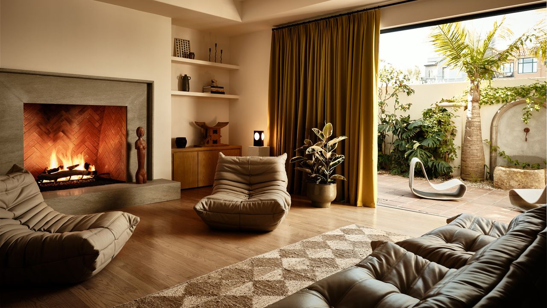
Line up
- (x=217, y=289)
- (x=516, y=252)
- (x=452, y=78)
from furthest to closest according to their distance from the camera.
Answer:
(x=452, y=78) > (x=217, y=289) > (x=516, y=252)

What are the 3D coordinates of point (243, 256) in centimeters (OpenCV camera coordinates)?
(-24, 83, 306)

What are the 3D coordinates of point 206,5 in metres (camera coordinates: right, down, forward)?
(-0.91, -2.01, 5.16)

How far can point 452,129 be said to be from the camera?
7207mm

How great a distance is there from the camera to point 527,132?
662 cm

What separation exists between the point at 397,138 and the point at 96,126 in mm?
5653

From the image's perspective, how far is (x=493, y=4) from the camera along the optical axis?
403 centimetres

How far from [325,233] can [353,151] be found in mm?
1612

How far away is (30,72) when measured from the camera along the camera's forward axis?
13.6ft

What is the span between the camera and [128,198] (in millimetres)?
4746

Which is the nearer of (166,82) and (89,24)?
(89,24)

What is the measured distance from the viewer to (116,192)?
4.63m

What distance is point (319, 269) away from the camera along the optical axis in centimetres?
280

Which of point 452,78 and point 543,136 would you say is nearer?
point 543,136

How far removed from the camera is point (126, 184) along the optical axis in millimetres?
5023

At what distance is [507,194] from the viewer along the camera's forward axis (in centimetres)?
588

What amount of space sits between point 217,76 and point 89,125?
89.9 inches

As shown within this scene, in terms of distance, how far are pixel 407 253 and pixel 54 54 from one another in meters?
4.31

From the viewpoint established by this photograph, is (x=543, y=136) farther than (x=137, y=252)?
Yes

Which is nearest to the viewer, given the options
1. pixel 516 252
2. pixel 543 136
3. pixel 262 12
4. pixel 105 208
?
pixel 516 252

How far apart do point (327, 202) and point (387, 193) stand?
1.57m

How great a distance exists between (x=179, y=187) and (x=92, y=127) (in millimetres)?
1472

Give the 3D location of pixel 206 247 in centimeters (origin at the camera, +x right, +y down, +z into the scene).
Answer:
(-58, 80, 328)
